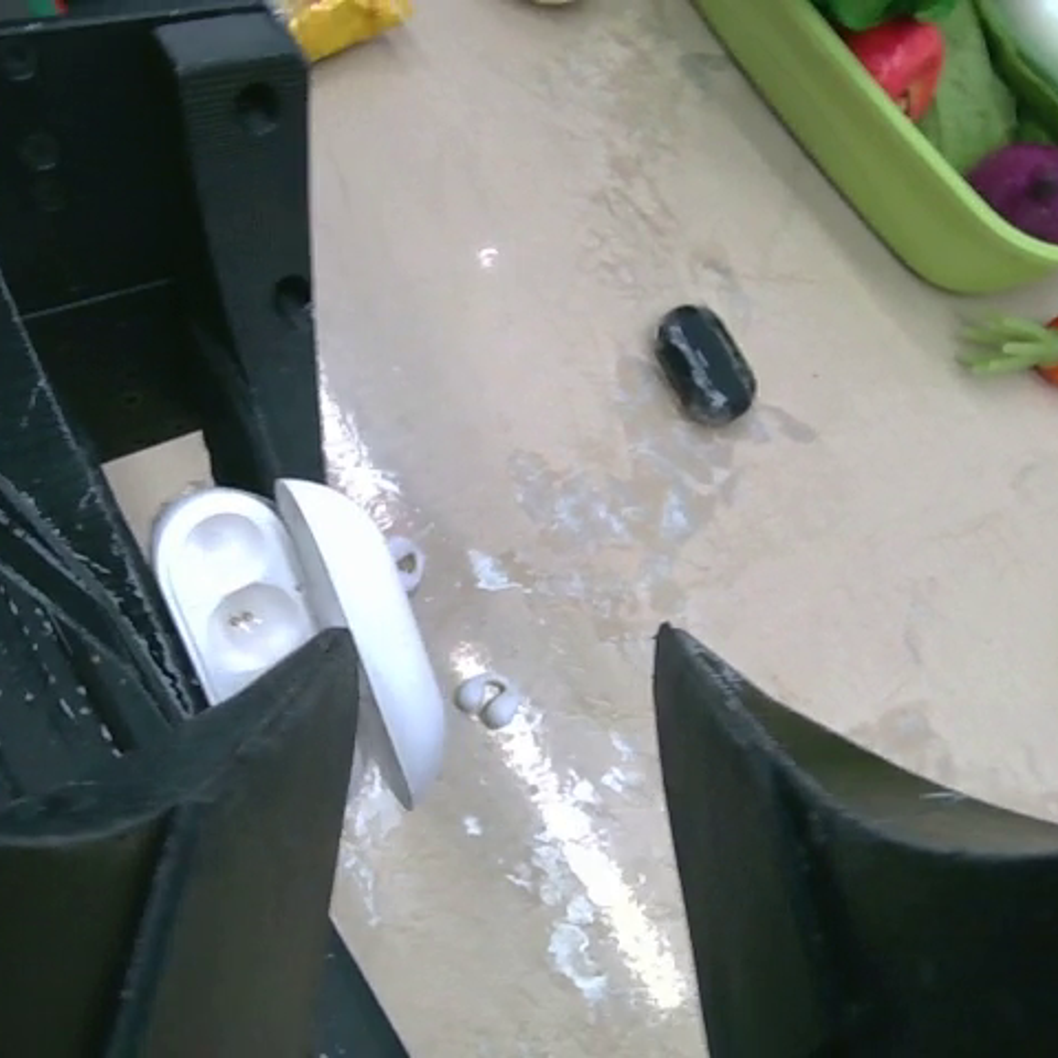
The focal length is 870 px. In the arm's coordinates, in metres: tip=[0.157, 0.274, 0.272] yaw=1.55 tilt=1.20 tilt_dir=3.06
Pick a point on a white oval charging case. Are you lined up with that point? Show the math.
White oval charging case: at (258, 574)
Where the gripper would land if lowered straight down: (410, 759)
Offset right in the image: about -0.043 m
Offset up in the image: about 0.013 m
Image right, in the arm's axes = (cos(yaw), sin(yaw)) = (cos(1.55), sin(1.55)) = (0.021, 1.000)
Image up, in the arm's axes = (-sin(yaw), cos(yaw)) = (-1.000, 0.021)
Move = offset right * image right + offset up * image up = -0.043 * (0.021, 1.000) + 0.013 * (-1.000, 0.021) = (-0.014, -0.043) m
Goal = tip + move = (0.157, 0.274) + (-0.014, -0.043) = (0.143, 0.231) m
Distance to move = sqrt((-0.014)^2 + (-0.043)^2) = 0.045 m
Lined up (within 0.02 m)? 0.045 >= 0.02, so no
